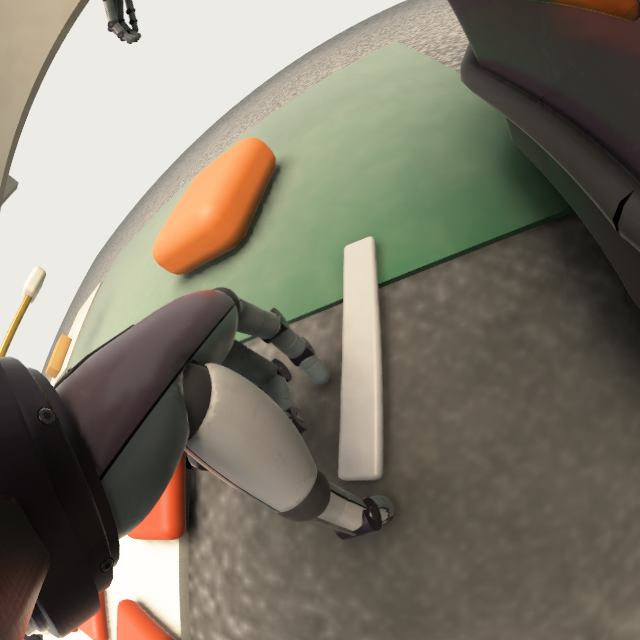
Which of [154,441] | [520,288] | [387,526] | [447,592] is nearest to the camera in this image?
[154,441]

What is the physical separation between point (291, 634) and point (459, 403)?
181 mm

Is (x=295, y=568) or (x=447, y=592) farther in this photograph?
(x=295, y=568)

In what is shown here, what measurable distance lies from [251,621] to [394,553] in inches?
4.85

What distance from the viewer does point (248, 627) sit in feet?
0.464

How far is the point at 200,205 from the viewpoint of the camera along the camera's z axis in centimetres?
35.6

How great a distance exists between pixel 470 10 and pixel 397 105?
317 mm

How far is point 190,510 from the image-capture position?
0.754 ft

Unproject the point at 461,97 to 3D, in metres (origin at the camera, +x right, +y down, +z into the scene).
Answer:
(0.171, -0.269, 0.288)

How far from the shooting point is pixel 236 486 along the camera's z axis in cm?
8.4

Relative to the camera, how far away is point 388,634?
0.104m

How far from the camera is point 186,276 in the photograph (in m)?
0.481

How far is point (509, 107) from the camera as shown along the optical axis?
103 mm

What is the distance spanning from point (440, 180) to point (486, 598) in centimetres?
29.3

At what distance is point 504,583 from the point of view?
9.2 centimetres

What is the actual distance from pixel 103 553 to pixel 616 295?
0.227m

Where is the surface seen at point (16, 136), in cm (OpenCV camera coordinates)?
(-171.3, -103.6, 95.6)

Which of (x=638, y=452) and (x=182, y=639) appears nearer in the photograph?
(x=638, y=452)

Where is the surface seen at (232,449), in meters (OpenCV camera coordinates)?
(-0.023, 0.035, 0.078)

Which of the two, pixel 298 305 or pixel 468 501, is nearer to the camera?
pixel 468 501

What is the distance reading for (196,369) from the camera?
0.082 meters

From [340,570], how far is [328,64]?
1304 mm

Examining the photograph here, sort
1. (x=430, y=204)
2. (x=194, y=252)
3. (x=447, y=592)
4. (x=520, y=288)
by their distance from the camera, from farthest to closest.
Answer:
(x=194, y=252)
(x=430, y=204)
(x=520, y=288)
(x=447, y=592)
